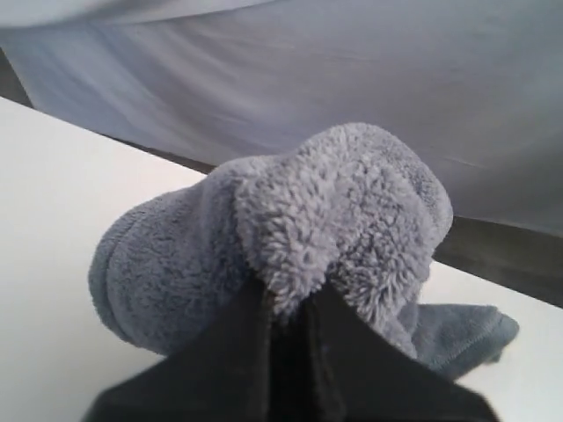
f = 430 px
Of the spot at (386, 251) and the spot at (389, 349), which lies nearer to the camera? the spot at (389, 349)
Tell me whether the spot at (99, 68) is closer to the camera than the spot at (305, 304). no
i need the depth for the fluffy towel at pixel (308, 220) 10.0 centimeters
